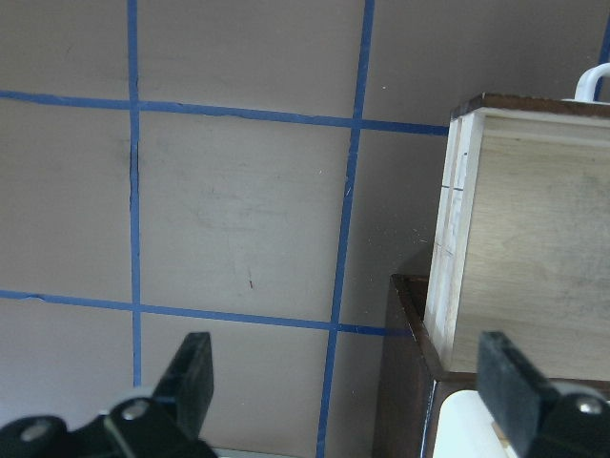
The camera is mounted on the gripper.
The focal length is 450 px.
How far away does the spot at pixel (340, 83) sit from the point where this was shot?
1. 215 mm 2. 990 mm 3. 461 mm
3
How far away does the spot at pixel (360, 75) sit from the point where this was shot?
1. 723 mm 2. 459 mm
2
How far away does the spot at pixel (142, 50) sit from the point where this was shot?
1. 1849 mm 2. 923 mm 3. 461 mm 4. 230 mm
3
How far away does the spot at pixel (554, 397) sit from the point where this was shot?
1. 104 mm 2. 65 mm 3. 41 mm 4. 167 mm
1
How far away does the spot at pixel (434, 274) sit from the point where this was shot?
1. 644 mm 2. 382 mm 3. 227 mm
2
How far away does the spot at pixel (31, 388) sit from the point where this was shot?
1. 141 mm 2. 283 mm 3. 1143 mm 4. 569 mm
4
